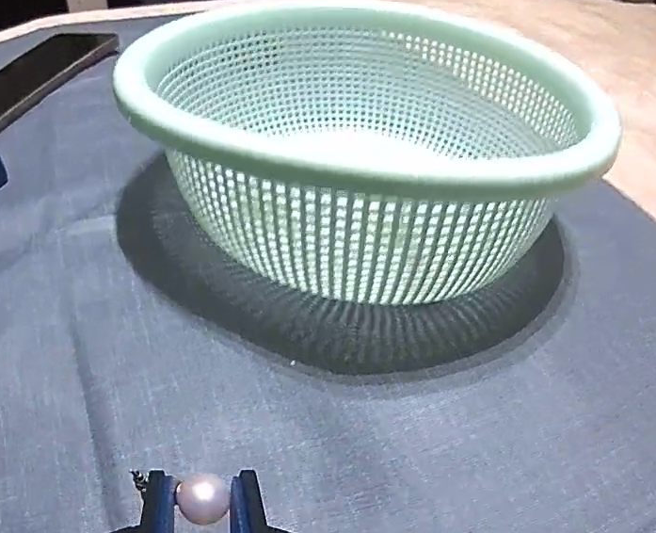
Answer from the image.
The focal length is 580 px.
estimated 3D distance, pixel column 472, row 90 to pixel column 333, row 169 (mm): 179
estimated 3D distance, pixel column 551, row 166 to pixel column 574, row 237 (mm): 122
estimated 3D distance, pixel column 35, row 165 to pixel column 456, row 486 (mm): 276
estimated depth of pixel column 456, row 486 (mm): 163
farther object (pixel column 472, row 90 | pixel column 551, row 166): pixel column 472, row 90
depth order pixel column 424, row 310 vs pixel column 35, row 165 - farther: pixel column 35, row 165
measured depth of pixel column 333, row 169 (mm): 152
